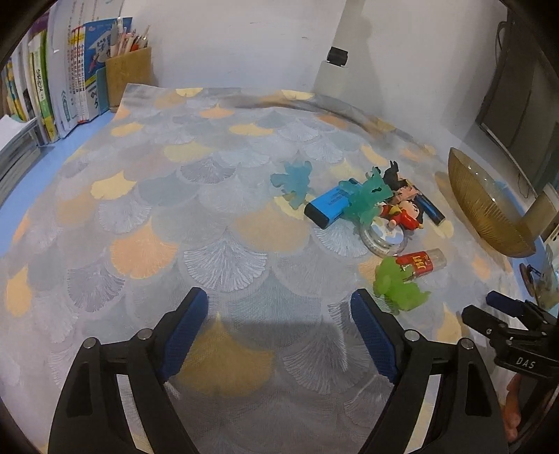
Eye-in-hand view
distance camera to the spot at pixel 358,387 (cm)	9.6
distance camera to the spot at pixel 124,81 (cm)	23.9
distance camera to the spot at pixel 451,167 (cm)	25.6
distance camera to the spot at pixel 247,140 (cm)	24.2
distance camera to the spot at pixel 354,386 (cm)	9.7
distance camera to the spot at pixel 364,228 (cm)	17.3
